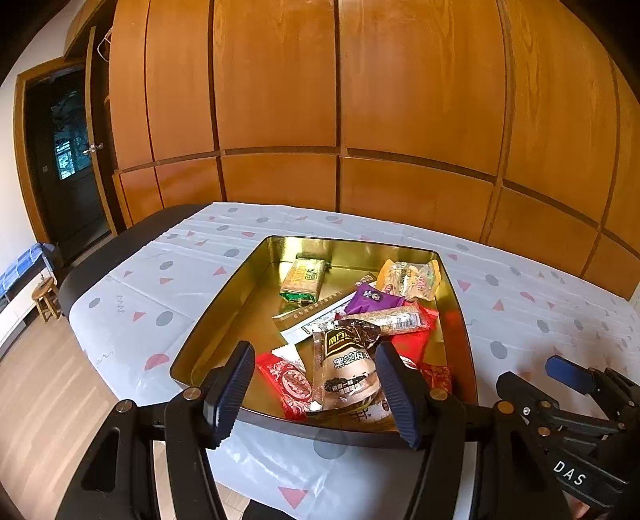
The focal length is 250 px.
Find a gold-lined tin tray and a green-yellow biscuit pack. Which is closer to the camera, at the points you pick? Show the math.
Gold-lined tin tray: pixel (224, 304), depth ≈ 28.7 cm
Green-yellow biscuit pack: pixel (302, 280), depth ≈ 33.7 cm
Comparison: 28.7 < 33.7
Answer: gold-lined tin tray
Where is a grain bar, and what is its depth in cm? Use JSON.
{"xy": [392, 322], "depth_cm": 25.4}
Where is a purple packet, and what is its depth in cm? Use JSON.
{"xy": [372, 300], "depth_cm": 29.4}
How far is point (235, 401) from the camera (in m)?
0.082
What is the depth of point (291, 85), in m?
0.458
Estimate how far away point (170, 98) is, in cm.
56.1
